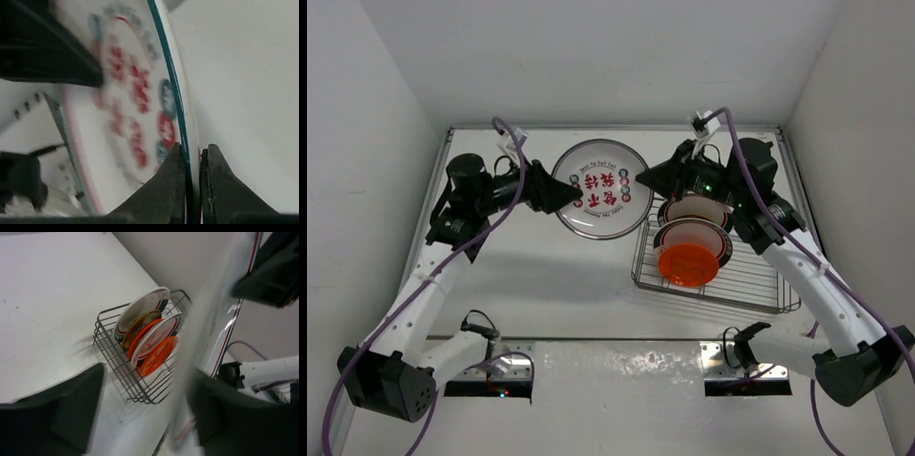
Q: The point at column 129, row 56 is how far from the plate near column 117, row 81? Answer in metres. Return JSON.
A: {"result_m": 0.026}
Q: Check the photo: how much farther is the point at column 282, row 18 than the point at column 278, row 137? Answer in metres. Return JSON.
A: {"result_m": 0.108}
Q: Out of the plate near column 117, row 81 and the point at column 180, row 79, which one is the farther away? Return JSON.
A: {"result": "plate near column 117, row 81"}
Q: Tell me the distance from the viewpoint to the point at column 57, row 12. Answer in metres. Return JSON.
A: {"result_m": 0.259}
